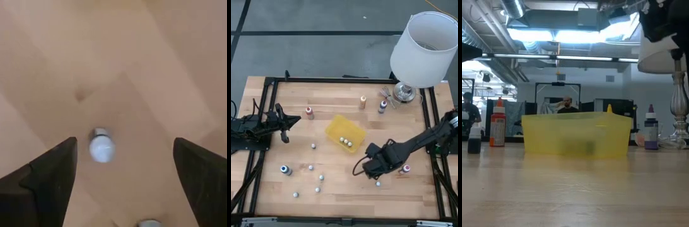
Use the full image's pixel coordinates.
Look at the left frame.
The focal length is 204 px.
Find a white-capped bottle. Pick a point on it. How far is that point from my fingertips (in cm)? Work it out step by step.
Where the fingertips would meet: at (131, 148), depth ≈ 10.9 cm
White-capped bottle: at (102, 146), depth ≈ 14.4 cm
Forward = object depth − fingertip depth = 14.4 − 10.9 = 3.5 cm
Right of the fingertips ≈ -1.7 cm
Down from the fingertips ≈ 0.5 cm
Distance = √(forward² + right² + down²) = √(3.5² + (-1.7)² + 0.5²) = 3.9 cm
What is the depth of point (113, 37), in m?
0.170
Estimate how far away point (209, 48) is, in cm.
18.3
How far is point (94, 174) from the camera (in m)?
0.185
